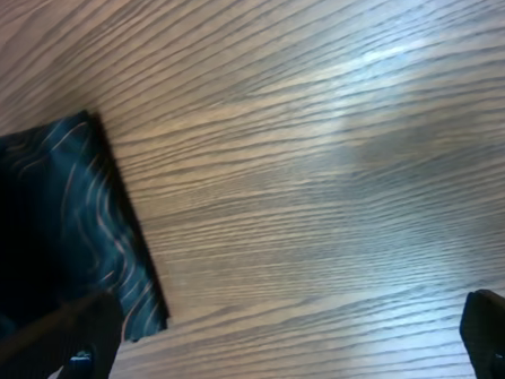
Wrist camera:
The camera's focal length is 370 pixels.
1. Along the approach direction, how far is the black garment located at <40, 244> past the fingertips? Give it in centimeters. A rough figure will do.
19
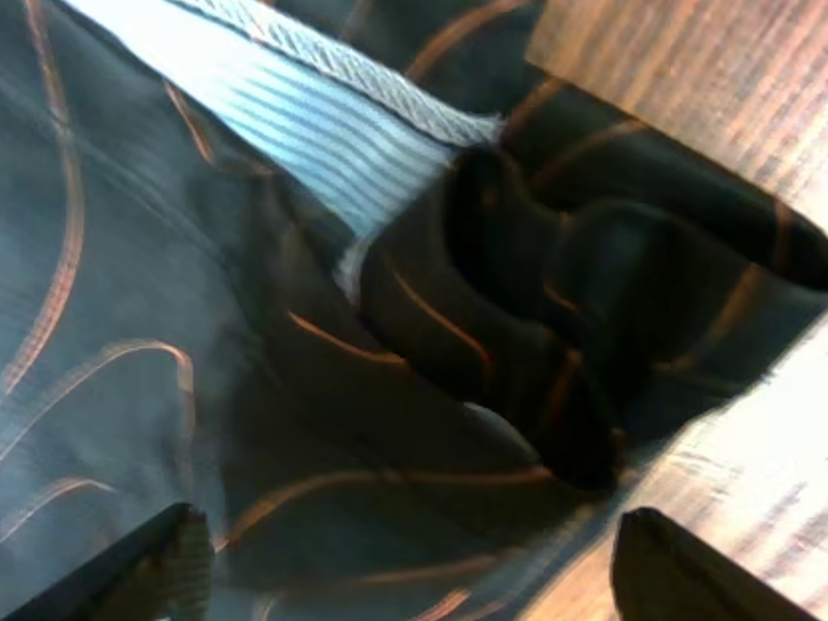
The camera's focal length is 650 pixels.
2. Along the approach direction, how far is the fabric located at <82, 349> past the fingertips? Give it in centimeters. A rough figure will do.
3
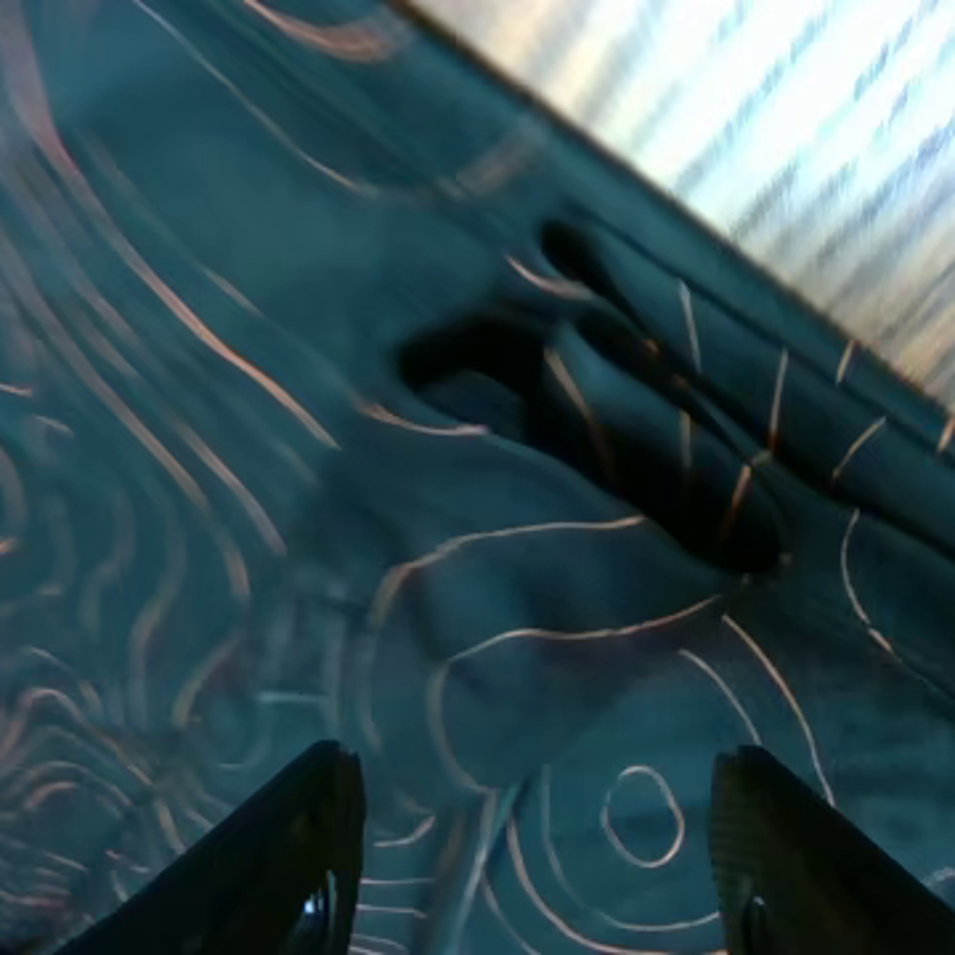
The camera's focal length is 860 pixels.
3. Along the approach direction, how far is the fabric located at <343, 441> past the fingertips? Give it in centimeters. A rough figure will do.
7
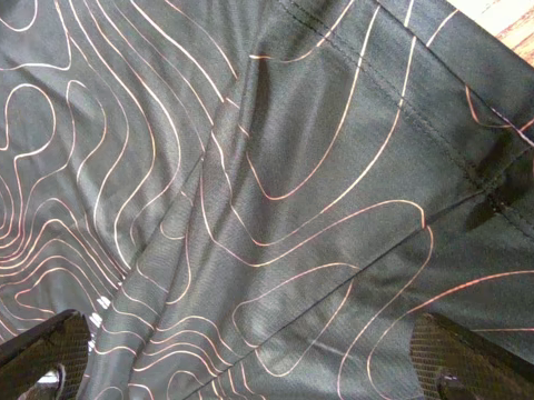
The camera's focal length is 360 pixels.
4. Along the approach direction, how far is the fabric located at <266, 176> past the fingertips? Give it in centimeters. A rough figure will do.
8
